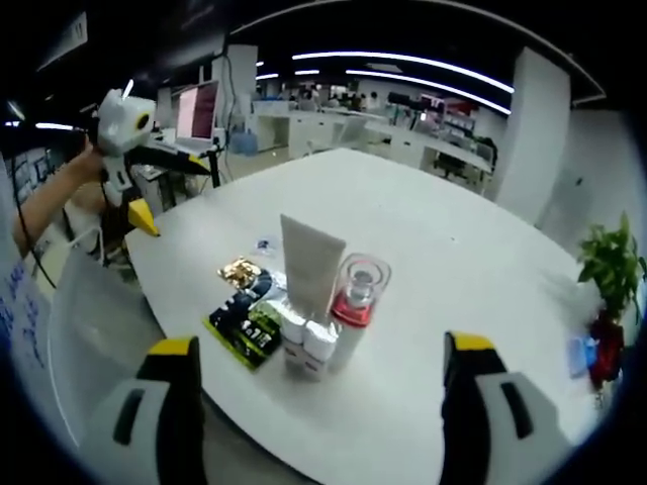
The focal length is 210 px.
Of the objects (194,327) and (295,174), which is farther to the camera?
(295,174)

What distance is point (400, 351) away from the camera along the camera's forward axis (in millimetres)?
260

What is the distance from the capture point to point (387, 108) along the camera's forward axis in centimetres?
395.3

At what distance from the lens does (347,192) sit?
2.151 ft

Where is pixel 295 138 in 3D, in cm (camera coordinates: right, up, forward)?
(-37.6, 151.0, 285.3)

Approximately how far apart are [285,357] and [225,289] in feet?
0.543

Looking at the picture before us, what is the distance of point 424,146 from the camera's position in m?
1.939

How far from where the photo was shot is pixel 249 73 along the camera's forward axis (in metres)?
3.348

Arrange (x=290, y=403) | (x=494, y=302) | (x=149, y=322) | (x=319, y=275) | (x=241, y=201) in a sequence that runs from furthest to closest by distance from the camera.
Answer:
(x=241, y=201) → (x=494, y=302) → (x=149, y=322) → (x=290, y=403) → (x=319, y=275)

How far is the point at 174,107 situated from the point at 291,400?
5338 mm

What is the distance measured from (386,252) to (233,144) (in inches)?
148.35

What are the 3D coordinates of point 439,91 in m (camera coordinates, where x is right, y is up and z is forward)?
(2.696, 3.439, 3.386)

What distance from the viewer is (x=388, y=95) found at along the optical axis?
390.9 centimetres

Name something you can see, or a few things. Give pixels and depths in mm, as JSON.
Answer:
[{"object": "white tube", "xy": [308, 265], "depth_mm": 175}]

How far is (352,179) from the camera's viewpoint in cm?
75.4

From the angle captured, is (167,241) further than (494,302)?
Yes

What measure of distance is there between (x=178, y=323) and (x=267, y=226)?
29.1 centimetres

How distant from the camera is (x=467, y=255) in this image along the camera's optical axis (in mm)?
442
